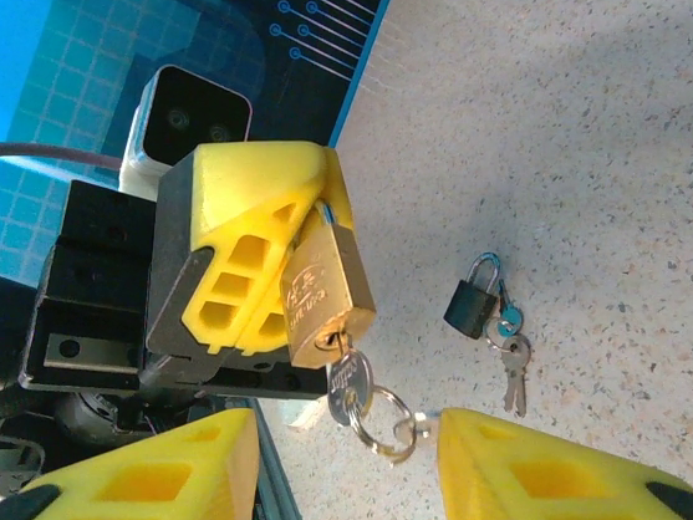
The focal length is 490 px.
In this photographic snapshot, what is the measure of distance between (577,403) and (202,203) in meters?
0.186

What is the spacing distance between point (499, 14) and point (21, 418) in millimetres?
422

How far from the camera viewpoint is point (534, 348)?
9.86 inches

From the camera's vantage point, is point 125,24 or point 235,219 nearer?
point 235,219

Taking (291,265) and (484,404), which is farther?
(484,404)

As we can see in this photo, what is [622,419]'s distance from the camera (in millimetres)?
198

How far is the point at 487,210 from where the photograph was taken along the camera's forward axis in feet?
1.066

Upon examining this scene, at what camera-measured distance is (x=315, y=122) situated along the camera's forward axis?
0.759 metres

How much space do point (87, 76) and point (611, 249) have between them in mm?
675

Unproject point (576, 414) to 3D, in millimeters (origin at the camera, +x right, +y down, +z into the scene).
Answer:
(102, 69, 217)

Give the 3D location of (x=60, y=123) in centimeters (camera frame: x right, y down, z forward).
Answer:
(-38.5, -18.3, 64.2)

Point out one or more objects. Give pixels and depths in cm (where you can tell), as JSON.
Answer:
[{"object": "speckled beige worktop", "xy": [587, 136], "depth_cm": 26.4}, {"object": "silver key", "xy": [346, 383], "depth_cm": 9.8}, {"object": "small dark padlock", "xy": [473, 304], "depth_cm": 28.9}, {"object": "brass-coloured metal padlock", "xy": [324, 290], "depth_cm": 10.5}, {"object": "wire ring", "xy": [391, 428]}]

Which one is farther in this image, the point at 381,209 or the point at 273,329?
the point at 381,209

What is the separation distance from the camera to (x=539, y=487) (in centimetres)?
7.2

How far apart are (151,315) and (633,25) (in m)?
0.281

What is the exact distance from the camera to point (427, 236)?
383 millimetres

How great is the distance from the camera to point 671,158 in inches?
8.45

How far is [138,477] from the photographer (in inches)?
2.84
